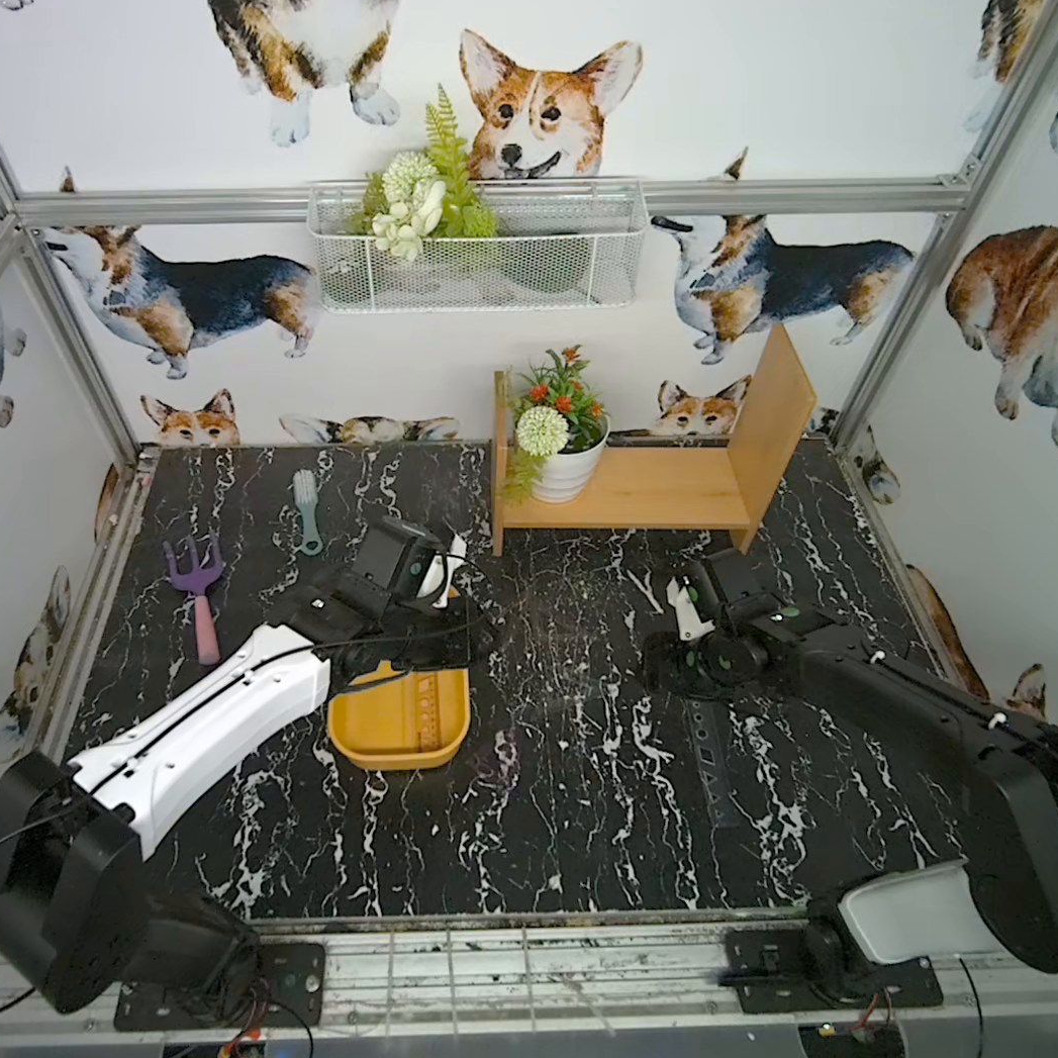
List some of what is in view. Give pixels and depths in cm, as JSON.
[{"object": "green fern white flowers", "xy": [418, 198], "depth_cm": 80.3}, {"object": "teal cleaning brush", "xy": [305, 484], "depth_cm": 118.0}, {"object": "white potted plant", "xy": [567, 473], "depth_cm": 98.8}, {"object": "purple pink garden fork", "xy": [198, 574], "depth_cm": 108.1}, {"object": "wooden shelf", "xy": [636, 487], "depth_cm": 107.9}]
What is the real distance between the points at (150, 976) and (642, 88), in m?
0.98
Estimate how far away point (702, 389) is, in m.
1.22
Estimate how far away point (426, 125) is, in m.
0.76
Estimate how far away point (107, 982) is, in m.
0.46
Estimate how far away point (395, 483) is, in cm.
119.7
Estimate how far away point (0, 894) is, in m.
0.43
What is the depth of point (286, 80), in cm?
84.9
